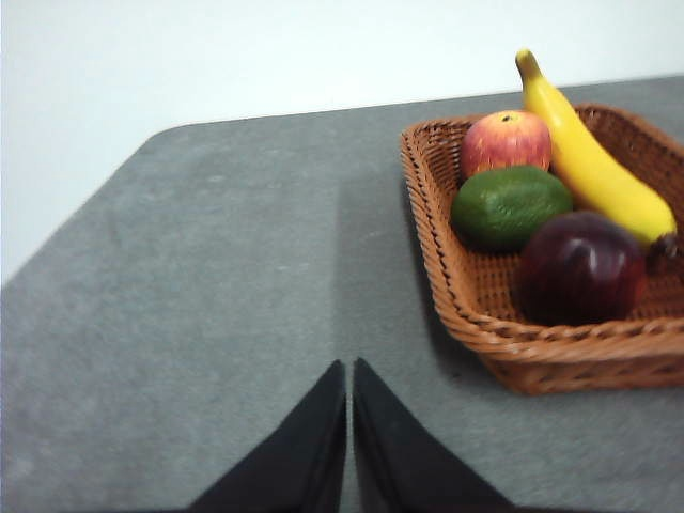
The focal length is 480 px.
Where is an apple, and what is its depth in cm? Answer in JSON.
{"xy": [504, 142], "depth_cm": 35.8}
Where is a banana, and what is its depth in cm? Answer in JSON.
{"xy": [593, 160], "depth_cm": 35.7}
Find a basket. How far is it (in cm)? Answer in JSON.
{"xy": [556, 358], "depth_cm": 19.8}
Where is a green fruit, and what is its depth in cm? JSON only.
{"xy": [510, 206], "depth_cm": 31.4}
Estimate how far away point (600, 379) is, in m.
0.233
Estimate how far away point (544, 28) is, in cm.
65.8
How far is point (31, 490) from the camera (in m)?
0.231
